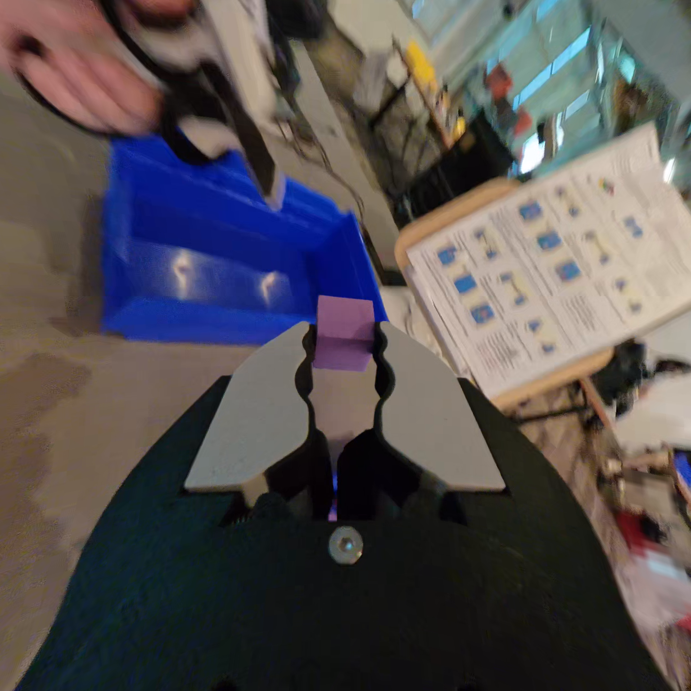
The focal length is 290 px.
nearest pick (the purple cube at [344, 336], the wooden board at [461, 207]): The purple cube.
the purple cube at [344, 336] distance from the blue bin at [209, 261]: 313 millimeters.
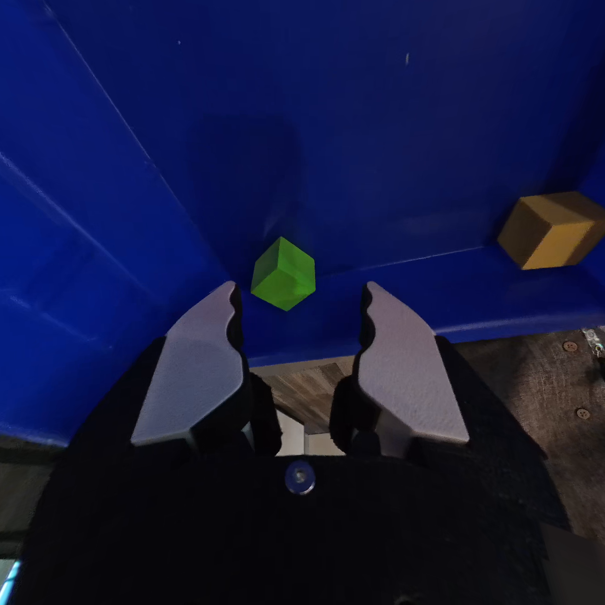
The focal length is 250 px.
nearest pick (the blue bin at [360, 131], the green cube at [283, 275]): The blue bin.
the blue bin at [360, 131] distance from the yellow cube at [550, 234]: 91 millimeters.
